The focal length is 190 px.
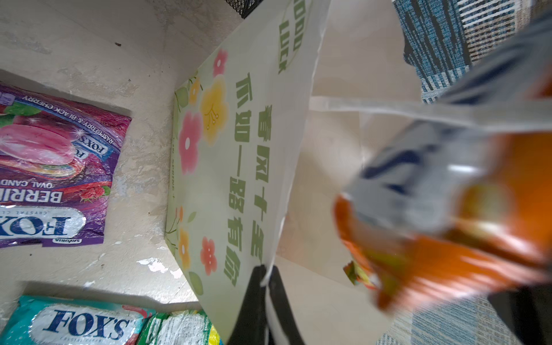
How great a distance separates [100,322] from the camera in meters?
0.223

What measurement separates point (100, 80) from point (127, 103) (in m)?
0.036

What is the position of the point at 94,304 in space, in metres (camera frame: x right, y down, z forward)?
(-0.203, 0.154, 0.229)

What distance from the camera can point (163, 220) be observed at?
0.931ft

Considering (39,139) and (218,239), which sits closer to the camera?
(218,239)

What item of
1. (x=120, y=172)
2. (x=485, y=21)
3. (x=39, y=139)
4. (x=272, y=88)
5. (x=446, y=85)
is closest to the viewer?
(x=272, y=88)

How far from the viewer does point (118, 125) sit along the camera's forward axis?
0.239m

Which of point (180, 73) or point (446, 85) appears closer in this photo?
point (180, 73)

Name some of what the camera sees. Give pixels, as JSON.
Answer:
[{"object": "blurred packet", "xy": [448, 256]}]

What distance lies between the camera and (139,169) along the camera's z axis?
0.267 metres

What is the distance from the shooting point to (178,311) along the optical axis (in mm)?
297

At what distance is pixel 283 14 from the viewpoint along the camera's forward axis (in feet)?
0.312

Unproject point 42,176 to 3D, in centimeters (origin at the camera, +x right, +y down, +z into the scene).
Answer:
(-22.4, 0.9, 19.3)

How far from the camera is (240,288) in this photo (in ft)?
0.349

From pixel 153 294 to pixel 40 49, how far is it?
312mm

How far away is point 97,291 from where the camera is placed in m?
0.241

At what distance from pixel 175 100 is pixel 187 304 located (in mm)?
292

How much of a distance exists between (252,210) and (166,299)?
0.935 ft
